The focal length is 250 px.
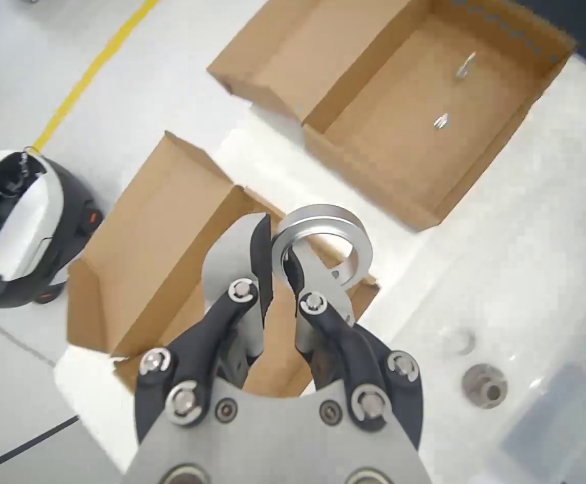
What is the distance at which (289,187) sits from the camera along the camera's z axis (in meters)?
0.391

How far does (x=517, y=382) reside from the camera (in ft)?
1.050

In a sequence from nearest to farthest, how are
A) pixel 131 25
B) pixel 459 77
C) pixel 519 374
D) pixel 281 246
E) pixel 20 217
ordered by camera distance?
1. pixel 281 246
2. pixel 519 374
3. pixel 459 77
4. pixel 20 217
5. pixel 131 25

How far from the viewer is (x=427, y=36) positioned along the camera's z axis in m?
0.381

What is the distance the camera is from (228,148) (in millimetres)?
411

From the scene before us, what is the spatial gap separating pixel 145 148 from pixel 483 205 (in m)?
1.455

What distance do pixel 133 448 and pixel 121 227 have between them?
0.391m

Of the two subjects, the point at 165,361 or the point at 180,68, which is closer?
the point at 165,361

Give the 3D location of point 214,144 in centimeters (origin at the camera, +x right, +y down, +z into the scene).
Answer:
(-39.4, -49.2, 120.2)

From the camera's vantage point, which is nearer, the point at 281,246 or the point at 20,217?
the point at 281,246

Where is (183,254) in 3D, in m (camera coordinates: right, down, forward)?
(-0.153, 0.018, 0.334)

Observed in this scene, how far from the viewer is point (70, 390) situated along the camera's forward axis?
0.400m

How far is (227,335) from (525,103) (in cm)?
48.2

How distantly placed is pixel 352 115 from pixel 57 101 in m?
1.959

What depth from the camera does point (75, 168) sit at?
4.200ft

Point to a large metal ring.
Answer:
(317, 213)

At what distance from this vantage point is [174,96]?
1250mm

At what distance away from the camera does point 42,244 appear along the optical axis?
0.951 meters
